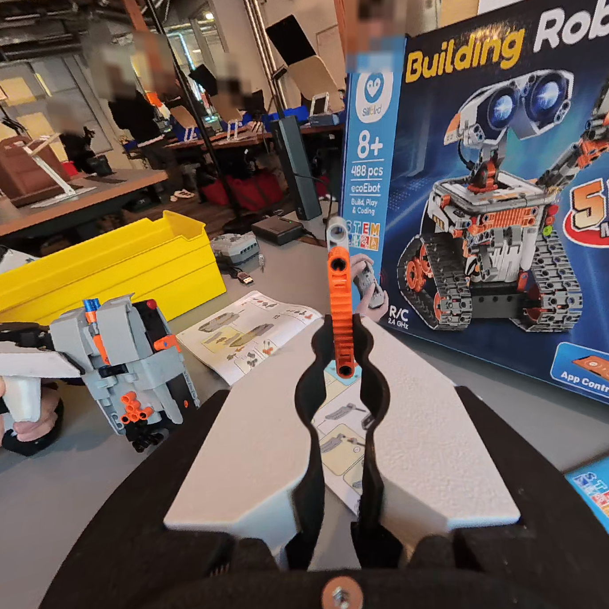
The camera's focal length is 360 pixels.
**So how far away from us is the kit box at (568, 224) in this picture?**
8.0 inches

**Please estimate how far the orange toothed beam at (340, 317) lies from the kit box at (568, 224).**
6.6 inches

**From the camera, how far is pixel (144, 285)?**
19.8 inches

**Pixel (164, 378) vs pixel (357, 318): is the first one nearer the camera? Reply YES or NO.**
NO

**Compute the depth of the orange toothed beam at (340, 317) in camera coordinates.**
5.3 inches

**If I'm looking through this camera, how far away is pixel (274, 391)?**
3.7 inches

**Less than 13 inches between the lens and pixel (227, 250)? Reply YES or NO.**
NO

